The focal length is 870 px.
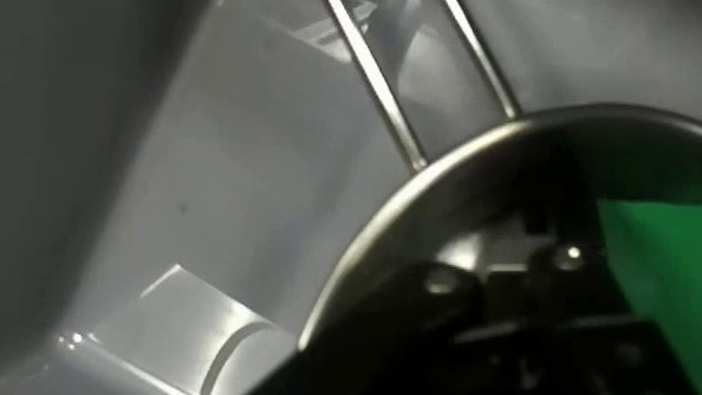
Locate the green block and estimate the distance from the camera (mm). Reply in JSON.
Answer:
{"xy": [677, 292], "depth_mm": 156}

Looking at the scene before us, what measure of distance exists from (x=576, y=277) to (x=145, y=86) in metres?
0.111

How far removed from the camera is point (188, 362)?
213mm

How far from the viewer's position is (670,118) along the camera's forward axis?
0.473 ft

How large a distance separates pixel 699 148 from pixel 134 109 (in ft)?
0.390

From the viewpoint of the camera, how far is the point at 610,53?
171 millimetres

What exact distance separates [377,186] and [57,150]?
0.063m

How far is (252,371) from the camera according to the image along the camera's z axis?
0.210 m

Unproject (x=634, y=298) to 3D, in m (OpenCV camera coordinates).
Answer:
(0.053, 0.019, 0.158)

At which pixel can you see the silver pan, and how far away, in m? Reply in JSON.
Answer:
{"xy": [470, 151], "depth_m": 0.152}

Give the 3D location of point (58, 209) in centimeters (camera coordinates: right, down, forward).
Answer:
(-6.0, 0.2, 19.8)

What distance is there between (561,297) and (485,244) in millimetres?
56

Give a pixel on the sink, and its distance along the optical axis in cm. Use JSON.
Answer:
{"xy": [229, 161], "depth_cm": 19.9}

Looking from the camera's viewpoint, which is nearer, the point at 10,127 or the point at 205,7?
the point at 10,127

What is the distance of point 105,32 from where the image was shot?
6.78 inches

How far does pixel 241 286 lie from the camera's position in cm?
20.6

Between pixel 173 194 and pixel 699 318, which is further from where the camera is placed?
pixel 173 194

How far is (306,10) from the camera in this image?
0.185 meters

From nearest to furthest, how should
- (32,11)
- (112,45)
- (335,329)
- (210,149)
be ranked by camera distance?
(335,329) < (32,11) < (112,45) < (210,149)

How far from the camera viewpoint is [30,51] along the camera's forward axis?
6.14 inches
